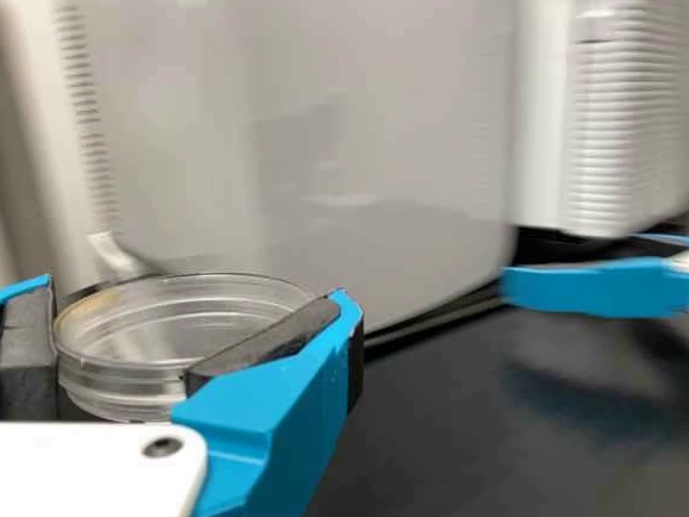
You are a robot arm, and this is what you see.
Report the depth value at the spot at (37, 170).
About 0.311m.
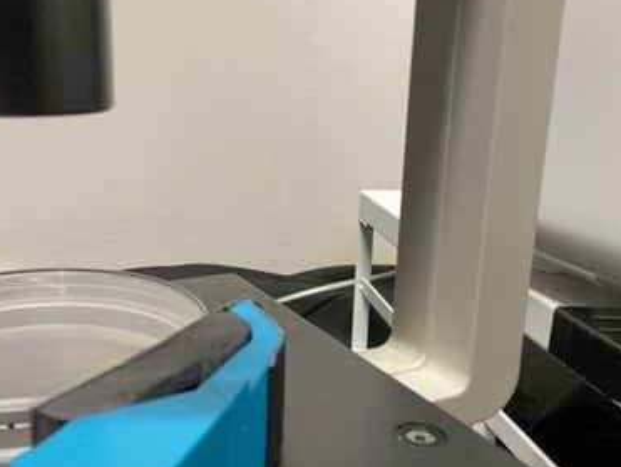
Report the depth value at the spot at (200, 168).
About 0.921m.
